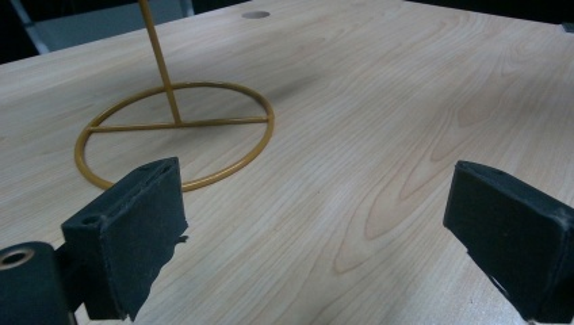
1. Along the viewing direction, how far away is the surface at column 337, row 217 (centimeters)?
About 17.2 centimeters.
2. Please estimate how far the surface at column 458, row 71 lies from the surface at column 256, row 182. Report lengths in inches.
Approximately 10.7 inches.
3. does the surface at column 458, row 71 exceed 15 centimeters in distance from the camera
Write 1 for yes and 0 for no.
1
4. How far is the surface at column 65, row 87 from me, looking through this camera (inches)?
Roughly 12.5 inches.
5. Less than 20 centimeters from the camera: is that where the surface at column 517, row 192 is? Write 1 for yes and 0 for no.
1
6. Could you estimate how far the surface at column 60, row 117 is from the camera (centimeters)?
Roughly 26.8 centimeters.
